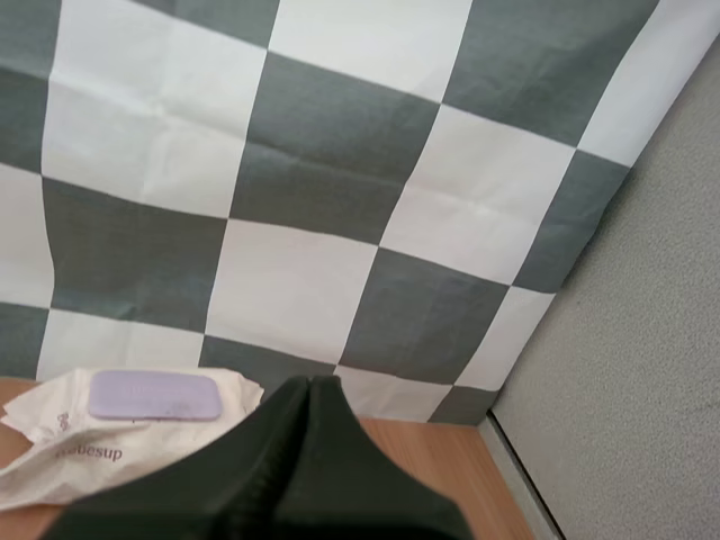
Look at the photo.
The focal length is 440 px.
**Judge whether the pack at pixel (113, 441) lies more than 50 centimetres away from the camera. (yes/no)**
No.

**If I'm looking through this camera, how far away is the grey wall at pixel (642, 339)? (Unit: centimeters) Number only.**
42.9

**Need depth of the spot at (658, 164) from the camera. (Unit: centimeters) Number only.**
44.0

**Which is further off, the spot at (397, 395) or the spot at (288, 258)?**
spot at (397, 395)

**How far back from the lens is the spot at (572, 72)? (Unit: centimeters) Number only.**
40.2

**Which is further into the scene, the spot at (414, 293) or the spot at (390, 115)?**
spot at (414, 293)

